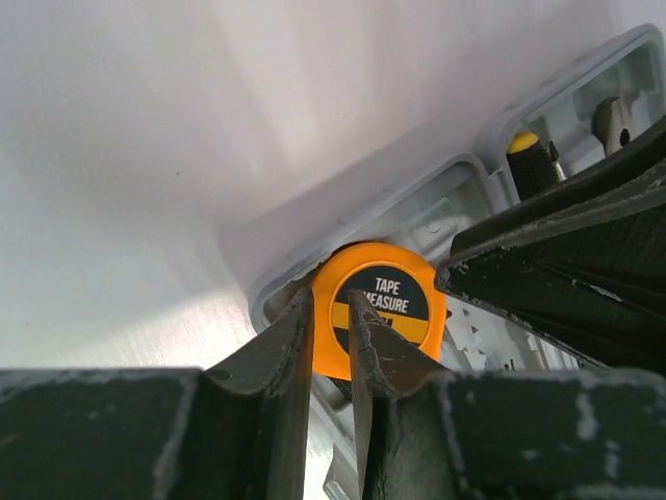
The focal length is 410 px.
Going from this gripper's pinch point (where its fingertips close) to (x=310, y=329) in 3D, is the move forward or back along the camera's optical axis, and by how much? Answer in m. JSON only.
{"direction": "back", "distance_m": 0.030}

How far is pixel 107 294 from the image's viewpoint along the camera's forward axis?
0.500ft

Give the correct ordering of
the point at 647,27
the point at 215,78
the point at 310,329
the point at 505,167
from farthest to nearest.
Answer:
the point at 647,27
the point at 505,167
the point at 215,78
the point at 310,329

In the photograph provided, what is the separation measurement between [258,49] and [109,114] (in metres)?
0.06

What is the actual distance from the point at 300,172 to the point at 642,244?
0.397 ft

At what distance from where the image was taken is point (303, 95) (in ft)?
0.54

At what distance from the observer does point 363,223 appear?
165 mm

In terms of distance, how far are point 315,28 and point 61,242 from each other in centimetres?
12.6

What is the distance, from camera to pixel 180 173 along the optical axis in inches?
6.05

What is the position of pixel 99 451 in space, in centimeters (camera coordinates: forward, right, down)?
(3.0, -1.8, 1.5)

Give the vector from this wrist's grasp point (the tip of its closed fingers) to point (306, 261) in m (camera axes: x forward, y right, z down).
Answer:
(0.012, -0.009, -0.014)

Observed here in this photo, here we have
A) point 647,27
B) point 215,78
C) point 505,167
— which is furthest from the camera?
point 647,27

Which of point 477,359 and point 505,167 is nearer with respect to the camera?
point 505,167

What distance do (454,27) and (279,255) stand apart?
13.2 cm

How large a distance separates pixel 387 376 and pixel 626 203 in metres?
0.09

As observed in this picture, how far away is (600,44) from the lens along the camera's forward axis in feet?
0.73

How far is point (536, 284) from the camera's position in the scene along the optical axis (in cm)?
13.5

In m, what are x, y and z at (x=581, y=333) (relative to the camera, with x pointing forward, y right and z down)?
(0.131, 0.080, 0.027)

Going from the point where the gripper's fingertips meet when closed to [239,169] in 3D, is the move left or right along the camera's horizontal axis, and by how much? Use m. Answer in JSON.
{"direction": "left", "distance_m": 0.036}

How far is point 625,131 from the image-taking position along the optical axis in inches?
8.55

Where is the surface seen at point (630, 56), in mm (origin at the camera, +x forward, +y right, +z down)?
(215, 157, -104)

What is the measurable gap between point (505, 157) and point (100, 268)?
17.6 centimetres

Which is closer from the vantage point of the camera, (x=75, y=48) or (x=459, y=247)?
(x=75, y=48)

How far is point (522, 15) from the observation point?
198 millimetres

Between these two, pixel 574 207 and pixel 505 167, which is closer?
pixel 574 207

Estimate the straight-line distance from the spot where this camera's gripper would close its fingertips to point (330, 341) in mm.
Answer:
18

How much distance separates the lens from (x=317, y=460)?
0.680ft
